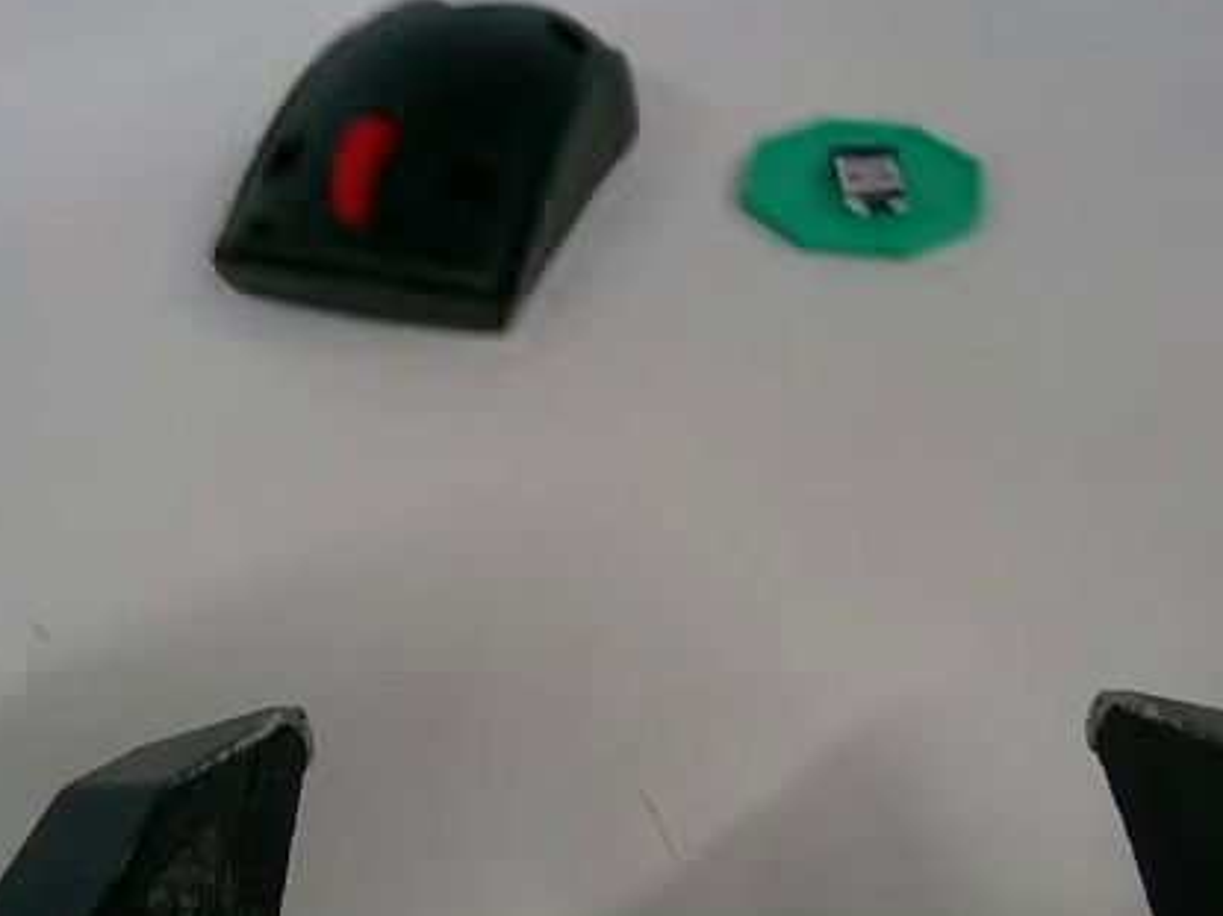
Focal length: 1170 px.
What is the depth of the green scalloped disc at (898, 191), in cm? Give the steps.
Actual size ≈ 4.6 cm
Edges: (744, 180), (982, 197)
Size in the image = √((982 - 744)² + (197 - 180)²) = 239 px
Distance from the camera = focal length × actual size / size in the image = 1170 × 4.6 / 239 = 22.5 cm
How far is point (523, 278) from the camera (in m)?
0.202
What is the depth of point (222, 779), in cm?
8.3
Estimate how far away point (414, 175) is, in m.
0.203
